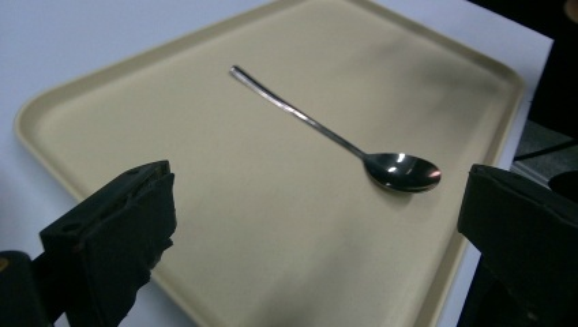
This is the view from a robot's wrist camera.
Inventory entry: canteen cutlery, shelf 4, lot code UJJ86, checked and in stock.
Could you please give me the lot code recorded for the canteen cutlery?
The lot code is UJJ86.
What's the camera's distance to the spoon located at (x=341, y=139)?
224 mm.
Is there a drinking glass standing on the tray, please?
No, there isn't.
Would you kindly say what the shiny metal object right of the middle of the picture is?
It is a metal spoon.
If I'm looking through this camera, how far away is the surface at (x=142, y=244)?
72 mm.
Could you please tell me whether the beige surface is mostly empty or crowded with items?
It is mostly empty, with just one item lying on it.
